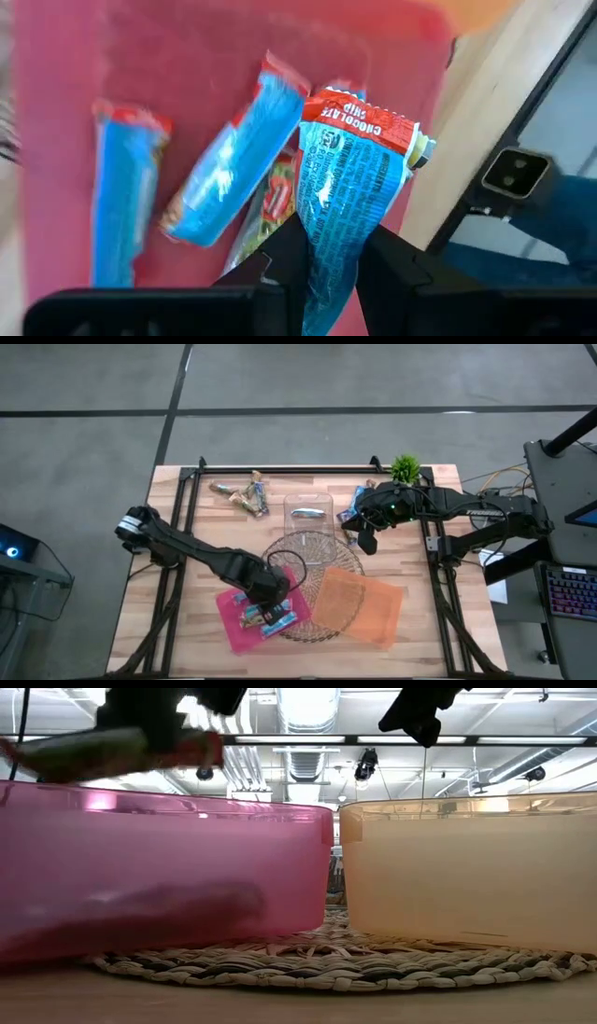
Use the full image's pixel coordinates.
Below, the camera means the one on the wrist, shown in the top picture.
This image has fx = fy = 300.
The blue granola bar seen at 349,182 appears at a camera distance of eight centimetres.
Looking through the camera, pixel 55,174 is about eighteen centimetres away.
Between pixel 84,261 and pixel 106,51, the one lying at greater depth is pixel 84,261.
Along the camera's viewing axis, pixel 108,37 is seventeen centimetres out.
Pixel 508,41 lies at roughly twenty-six centimetres from the camera.
